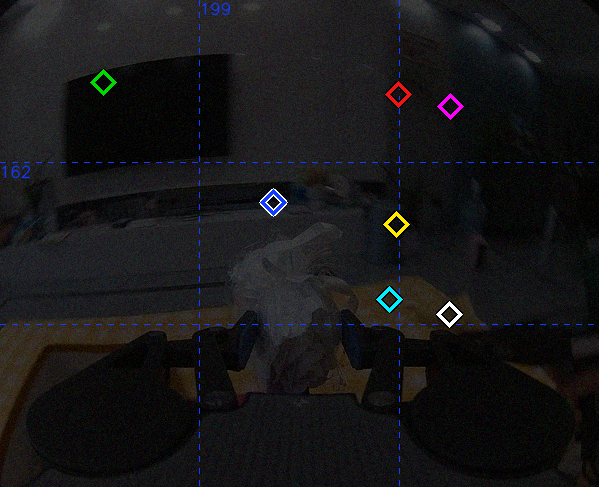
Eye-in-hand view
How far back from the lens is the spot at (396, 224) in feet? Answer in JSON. {"answer_ft": 5.4}
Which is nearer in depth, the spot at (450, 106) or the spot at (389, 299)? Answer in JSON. {"answer": "spot at (389, 299)"}
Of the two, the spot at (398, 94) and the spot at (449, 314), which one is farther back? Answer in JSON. {"answer": "spot at (398, 94)"}
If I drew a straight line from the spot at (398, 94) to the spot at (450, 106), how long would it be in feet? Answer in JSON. {"answer_ft": 1.9}
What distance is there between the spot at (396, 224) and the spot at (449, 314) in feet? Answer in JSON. {"answer_ft": 3.9}
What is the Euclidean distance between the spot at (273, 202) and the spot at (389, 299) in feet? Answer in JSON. {"answer_ft": 4.6}
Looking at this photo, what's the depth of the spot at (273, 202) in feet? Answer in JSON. {"answer_ft": 6.1}
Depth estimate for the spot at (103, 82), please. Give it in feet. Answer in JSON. {"answer_ft": 3.8}
